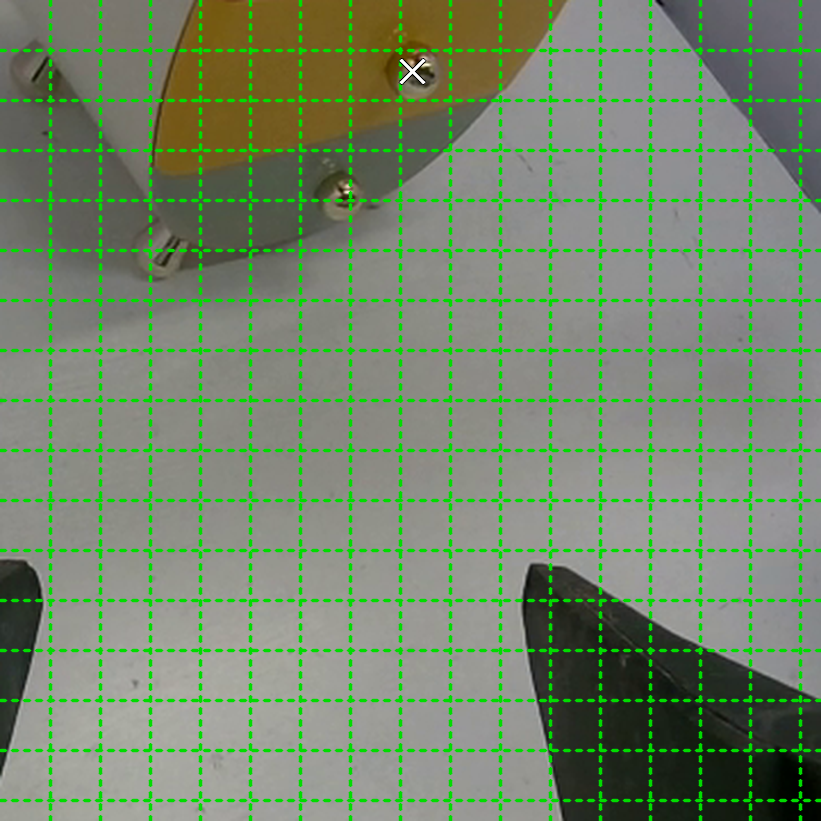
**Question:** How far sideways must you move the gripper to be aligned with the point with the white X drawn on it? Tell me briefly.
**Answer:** Probably 4.6cm to the right.

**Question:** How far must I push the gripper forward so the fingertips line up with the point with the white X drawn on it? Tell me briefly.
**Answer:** Estimated 27.8cm.

